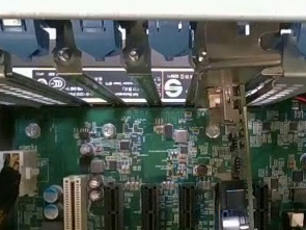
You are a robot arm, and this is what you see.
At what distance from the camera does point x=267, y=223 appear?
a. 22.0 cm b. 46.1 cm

a.

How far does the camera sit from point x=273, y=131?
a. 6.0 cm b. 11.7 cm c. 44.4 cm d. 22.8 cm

d.

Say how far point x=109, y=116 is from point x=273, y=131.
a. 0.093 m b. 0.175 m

a.

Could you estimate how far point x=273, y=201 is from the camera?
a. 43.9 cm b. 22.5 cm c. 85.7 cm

b.

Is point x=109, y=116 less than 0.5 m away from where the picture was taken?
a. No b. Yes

b.

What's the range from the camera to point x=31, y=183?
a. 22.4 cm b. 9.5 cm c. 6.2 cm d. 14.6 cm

a.

